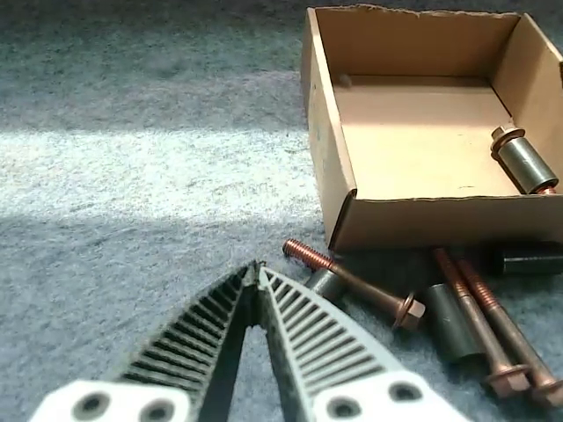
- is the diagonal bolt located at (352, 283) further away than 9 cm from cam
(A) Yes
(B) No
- A
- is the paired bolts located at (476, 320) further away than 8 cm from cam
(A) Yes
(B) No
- A
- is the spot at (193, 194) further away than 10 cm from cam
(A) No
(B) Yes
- B
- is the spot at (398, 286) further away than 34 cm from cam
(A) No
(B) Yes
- A
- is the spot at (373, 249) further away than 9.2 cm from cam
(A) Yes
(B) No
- A
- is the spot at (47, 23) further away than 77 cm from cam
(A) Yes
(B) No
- B
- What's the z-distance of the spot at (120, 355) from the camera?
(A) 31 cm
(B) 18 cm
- B
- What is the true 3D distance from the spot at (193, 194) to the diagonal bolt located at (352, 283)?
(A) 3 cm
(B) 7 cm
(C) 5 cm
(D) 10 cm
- D
